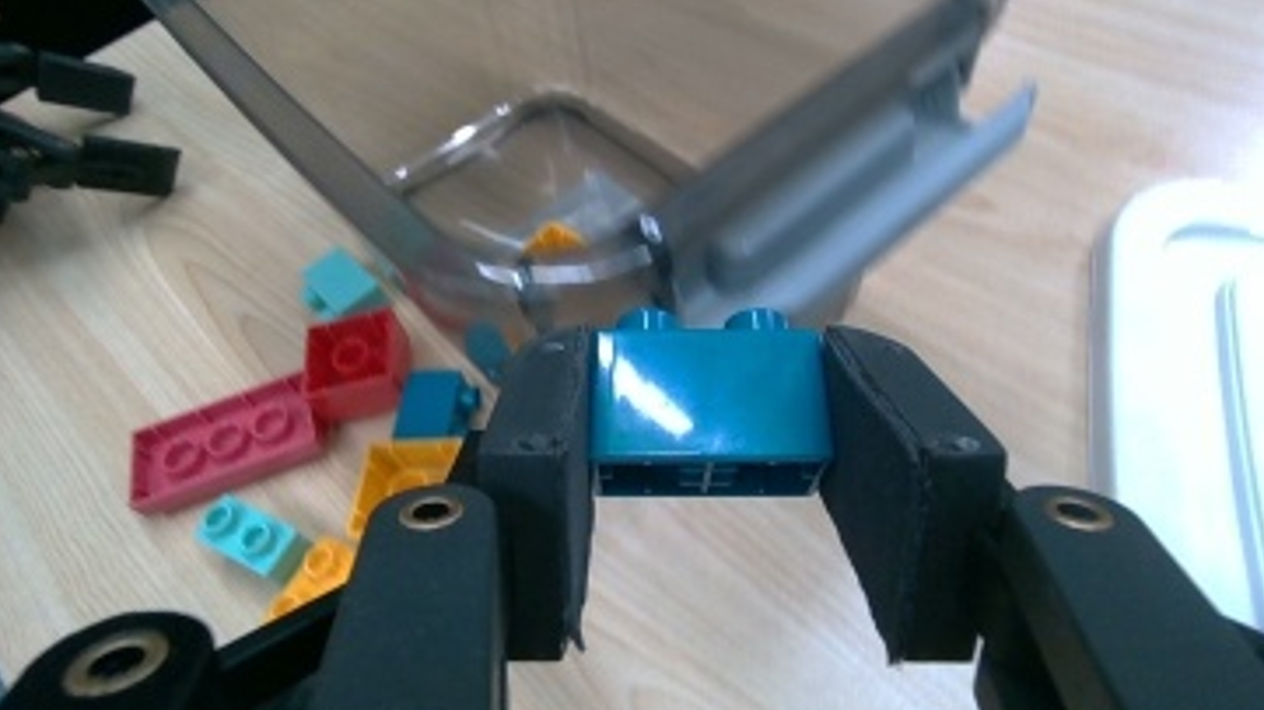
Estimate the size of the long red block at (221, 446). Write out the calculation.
True span ≈ 6.3 cm
Edge pixels: (136, 478), (313, 412)
Apparent span = √((313 - 136)² + (478 - 412)²) = 189 px
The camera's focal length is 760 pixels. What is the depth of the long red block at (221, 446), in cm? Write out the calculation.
Distance = focal length × true span / apparent span = 760 × 6.3 / 189 = 25.3 cm
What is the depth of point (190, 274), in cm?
32.8
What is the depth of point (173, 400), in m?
0.289
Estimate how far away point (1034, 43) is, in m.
0.351
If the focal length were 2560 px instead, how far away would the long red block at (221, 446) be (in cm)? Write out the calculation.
Distance = focal length × true span / apparent span = 2560 × 6.3 / 189 = 85.3 cm
